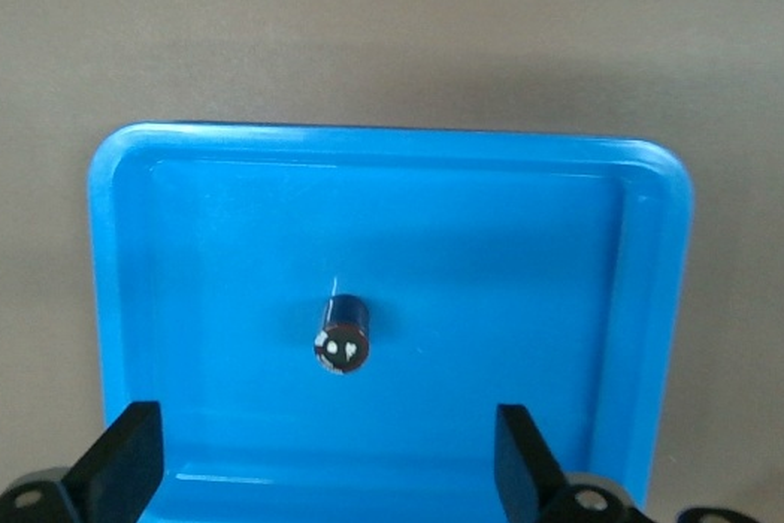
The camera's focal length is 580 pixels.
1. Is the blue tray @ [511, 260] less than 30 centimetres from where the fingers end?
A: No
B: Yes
B: Yes
